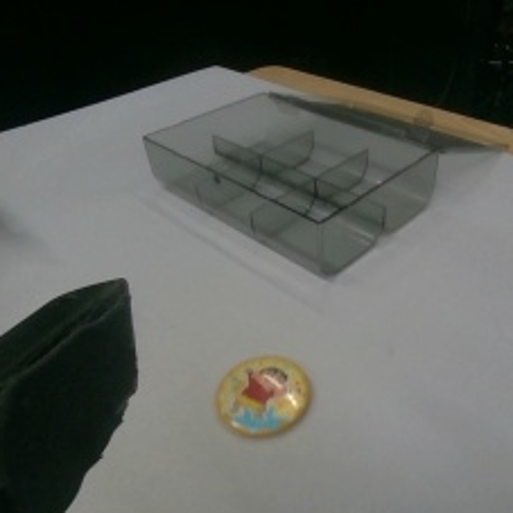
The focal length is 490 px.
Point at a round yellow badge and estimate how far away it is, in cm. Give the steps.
Location: (265, 387)
Opposite edges: (218, 395), (308, 395)
Apparent span = 308 - 218 = 90 px
True span: about 4.3 cm
Distance = focal length * true span / apparent span = 490 * 4.3 / 90 = 23.4 cm
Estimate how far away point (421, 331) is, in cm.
26.5
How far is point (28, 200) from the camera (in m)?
0.388
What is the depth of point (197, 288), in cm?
29.8
